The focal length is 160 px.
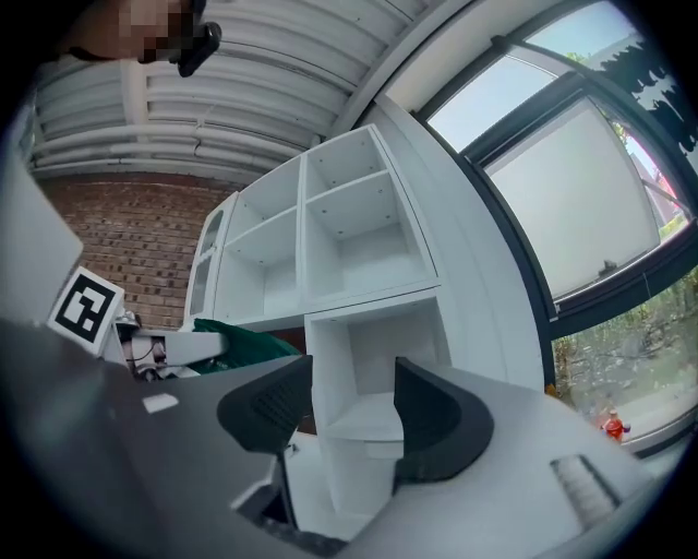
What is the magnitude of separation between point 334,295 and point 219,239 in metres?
0.605

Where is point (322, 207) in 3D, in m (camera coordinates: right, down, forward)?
(-0.087, -0.210, 0.479)

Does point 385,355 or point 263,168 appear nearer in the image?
point 385,355

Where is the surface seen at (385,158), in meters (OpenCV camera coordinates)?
(0.098, -0.331, 0.400)

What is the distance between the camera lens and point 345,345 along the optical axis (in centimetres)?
46.6

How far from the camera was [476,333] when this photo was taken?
35.9 cm

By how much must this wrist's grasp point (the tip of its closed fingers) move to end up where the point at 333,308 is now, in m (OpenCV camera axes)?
(-0.028, 0.011, 0.220)

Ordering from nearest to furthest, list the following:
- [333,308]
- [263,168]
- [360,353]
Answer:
[333,308] → [360,353] → [263,168]

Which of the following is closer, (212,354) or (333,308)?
(212,354)

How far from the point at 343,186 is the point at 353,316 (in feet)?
1.133

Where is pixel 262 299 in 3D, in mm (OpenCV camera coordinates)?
(-416, 109, 717)

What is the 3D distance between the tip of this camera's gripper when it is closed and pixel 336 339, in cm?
33.7

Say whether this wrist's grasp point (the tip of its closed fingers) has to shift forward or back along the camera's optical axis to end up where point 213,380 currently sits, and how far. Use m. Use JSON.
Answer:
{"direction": "back", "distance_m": 0.061}

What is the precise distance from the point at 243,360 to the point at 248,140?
4.704 feet

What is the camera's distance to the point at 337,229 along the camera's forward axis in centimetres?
58.9

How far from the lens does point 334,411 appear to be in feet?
1.020

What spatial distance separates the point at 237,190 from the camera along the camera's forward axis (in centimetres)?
118.3

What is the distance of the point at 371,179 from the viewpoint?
0.404 meters

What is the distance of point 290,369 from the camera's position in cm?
7.3

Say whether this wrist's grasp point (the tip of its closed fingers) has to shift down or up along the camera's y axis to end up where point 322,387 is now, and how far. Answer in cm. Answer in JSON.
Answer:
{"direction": "down", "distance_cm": 17.6}

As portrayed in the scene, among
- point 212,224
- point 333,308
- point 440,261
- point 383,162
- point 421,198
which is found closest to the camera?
point 440,261

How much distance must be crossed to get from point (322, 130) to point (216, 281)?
1.556m

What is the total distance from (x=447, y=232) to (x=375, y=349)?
0.431 meters

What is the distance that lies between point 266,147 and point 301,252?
1.162m

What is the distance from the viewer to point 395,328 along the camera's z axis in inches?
18.89

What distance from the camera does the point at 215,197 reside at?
1052 mm

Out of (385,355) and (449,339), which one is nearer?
(449,339)
